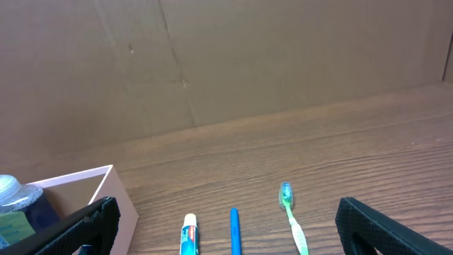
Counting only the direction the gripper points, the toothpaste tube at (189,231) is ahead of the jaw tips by 14.2 cm.
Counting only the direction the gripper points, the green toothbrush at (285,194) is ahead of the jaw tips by 18.4 cm.
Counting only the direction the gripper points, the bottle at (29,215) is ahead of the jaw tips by 14.8 cm.
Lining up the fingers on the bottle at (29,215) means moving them 25.5 cm left and 15.8 cm down.
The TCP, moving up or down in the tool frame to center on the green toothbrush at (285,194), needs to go 15.1 cm down.
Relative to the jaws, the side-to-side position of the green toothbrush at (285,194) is 8.5 cm right.
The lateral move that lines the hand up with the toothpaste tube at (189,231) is 4.6 cm left.
